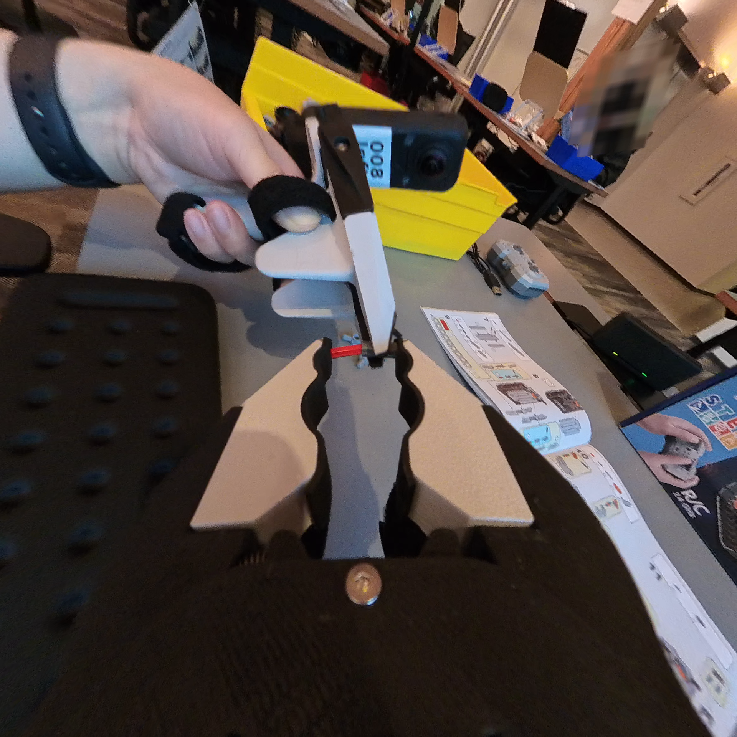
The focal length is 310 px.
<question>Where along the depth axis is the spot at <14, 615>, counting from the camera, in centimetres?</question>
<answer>10.0 cm</answer>
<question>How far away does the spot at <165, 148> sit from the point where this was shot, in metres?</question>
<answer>0.156 m</answer>
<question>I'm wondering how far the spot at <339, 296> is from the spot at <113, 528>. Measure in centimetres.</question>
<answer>14.3 cm</answer>
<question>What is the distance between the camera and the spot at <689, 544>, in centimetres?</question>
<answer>28.7 cm</answer>
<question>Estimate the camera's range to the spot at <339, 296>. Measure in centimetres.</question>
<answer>17.2 cm</answer>
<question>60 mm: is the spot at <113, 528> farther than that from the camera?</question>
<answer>yes</answer>
